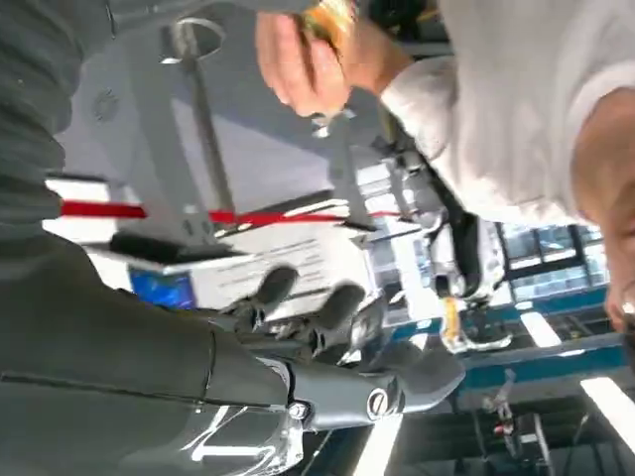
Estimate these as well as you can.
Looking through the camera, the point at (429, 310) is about 713.0 centimeters away.
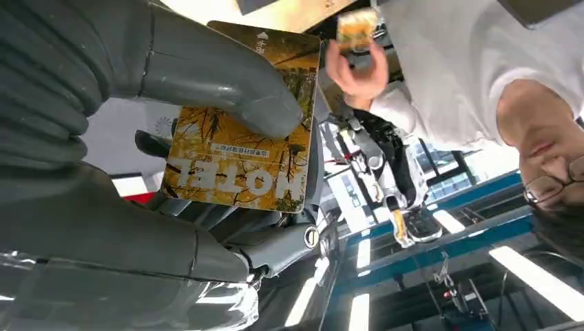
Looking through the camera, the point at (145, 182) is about 397.1 centimeters away.
